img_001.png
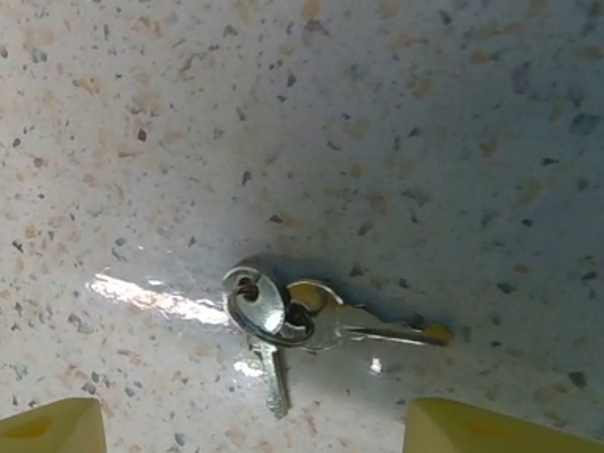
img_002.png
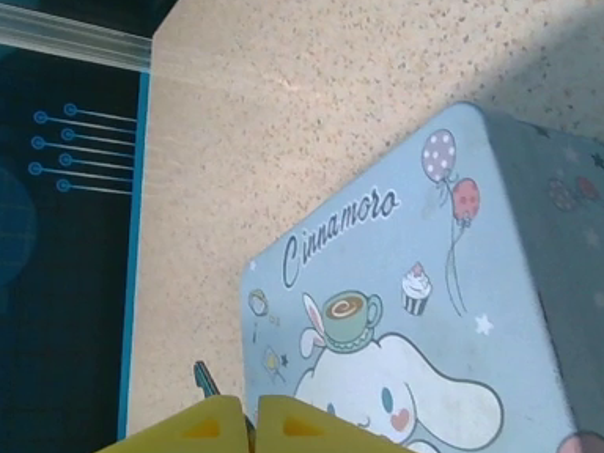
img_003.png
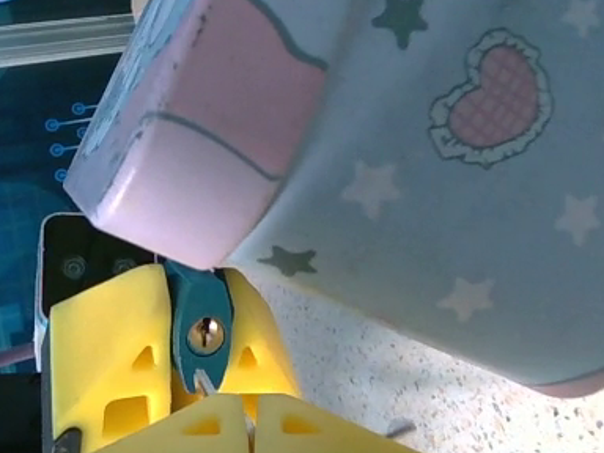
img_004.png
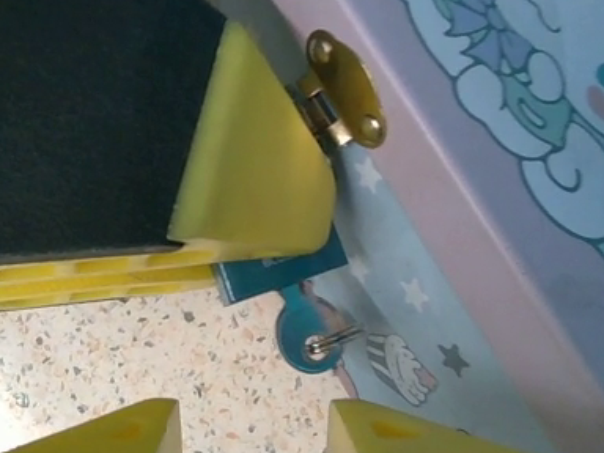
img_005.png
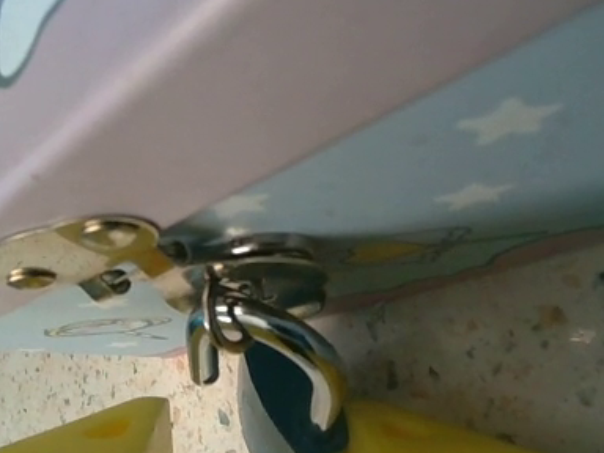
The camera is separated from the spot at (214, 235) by 0.066 m.
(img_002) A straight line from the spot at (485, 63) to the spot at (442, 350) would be 0.157 m long.
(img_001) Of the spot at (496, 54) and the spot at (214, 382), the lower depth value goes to the spot at (496, 54).
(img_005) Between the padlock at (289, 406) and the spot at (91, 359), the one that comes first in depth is the padlock at (289, 406).
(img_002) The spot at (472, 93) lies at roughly 0.297 m from the camera.
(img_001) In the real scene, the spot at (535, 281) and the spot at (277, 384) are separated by 0.049 m, point to point.
